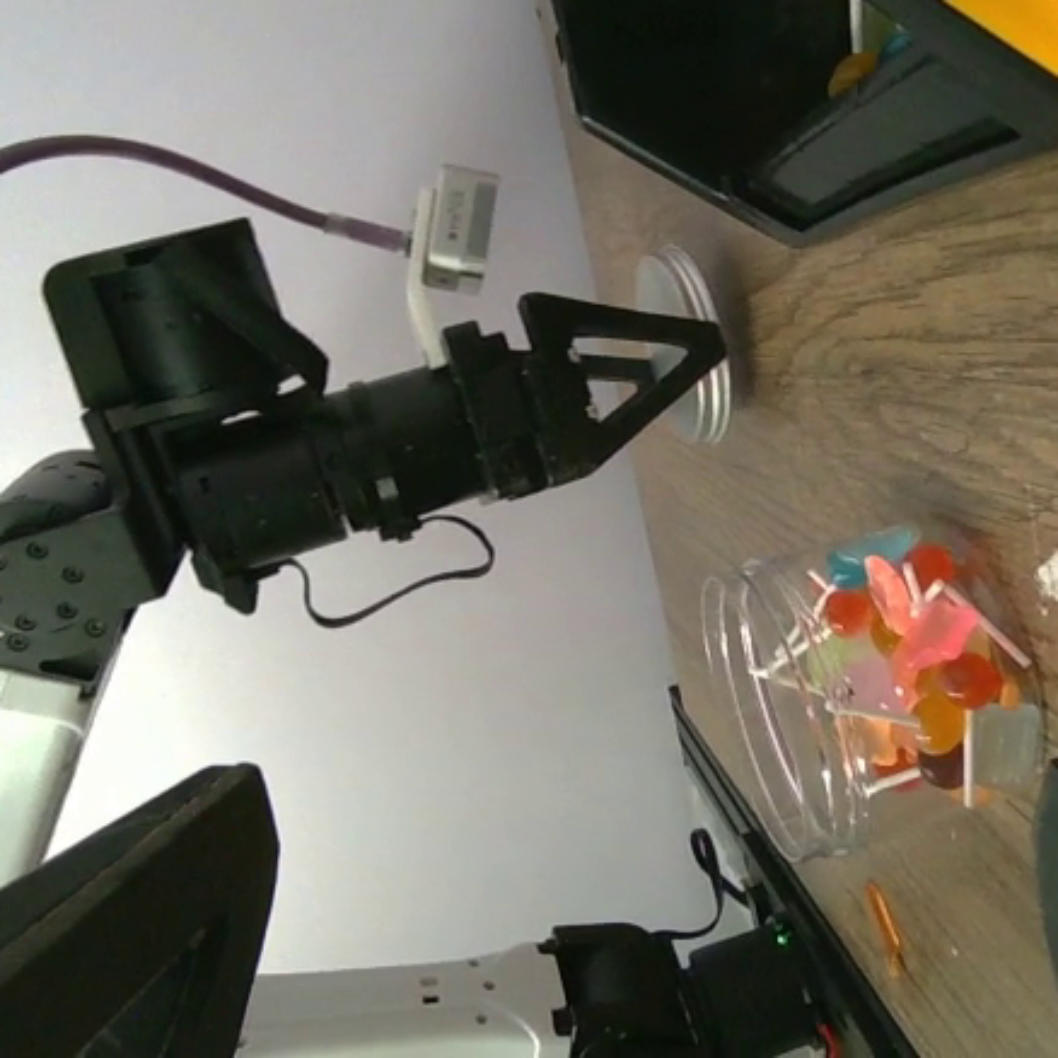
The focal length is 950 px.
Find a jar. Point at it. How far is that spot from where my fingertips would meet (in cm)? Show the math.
Where the fingertips would meet: at (653, 818), depth: about 9.5 cm
Jar: at (870, 672), depth: about 24.8 cm
Ahead = object depth - fingertip depth = 24.8 - 9.5 = 15.3 cm
Right of the fingertips: about 6.0 cm
Down from the fingertips: about 1.7 cm
Distance = sqrt(ahead^2 + right^2 + down^2) = sqrt(15.3^2 + 6.0^2 + 1.7^2) = 16.5 cm
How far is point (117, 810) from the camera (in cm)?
71.1
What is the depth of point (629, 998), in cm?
47.4
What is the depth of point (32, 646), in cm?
32.9
